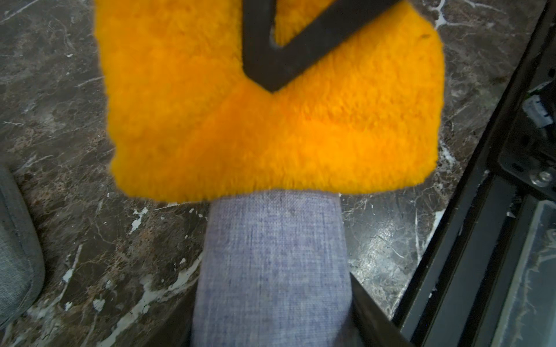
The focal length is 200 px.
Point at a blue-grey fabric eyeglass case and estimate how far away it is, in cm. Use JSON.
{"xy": [270, 264], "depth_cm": 6.8}
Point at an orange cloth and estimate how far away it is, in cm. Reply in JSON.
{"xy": [270, 126], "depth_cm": 7.3}
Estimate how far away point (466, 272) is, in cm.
16.7
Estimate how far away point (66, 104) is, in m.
0.233
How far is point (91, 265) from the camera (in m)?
0.172
